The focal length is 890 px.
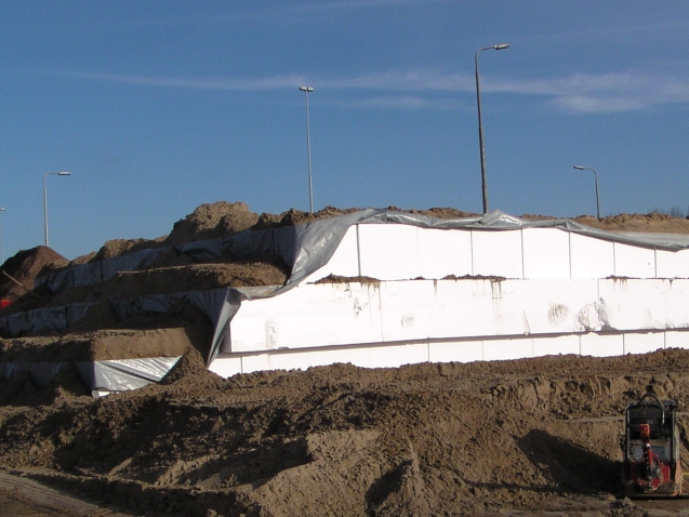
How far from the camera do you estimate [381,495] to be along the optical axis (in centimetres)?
1007

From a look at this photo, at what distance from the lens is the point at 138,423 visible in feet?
45.9

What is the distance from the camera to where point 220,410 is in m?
12.9

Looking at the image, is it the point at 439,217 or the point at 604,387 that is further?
the point at 439,217

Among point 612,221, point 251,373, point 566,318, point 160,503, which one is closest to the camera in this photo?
point 160,503

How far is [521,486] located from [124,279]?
13557 mm

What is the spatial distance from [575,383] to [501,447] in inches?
114

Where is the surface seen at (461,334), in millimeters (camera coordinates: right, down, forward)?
(2525, 1649, 19065)

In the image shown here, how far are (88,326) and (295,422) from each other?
32.8 ft

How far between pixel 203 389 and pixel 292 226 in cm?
490

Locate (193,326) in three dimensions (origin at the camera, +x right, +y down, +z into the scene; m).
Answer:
(-2.96, 1.33, 17.49)

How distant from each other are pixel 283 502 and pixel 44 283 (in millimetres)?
21804

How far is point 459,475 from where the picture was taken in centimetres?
1062

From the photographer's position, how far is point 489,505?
10.2 metres

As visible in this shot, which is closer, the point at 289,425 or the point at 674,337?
the point at 289,425

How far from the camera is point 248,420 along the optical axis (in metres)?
12.2

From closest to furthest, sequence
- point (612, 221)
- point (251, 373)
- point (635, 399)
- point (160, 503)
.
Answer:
point (160, 503), point (635, 399), point (251, 373), point (612, 221)

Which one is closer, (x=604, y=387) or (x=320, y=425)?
(x=320, y=425)

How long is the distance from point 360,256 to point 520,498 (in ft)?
29.9

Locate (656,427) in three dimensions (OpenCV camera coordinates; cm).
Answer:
(372, 202, 1039)

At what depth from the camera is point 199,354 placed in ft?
55.1

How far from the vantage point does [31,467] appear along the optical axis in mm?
14060

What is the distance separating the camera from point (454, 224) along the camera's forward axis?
20209 mm
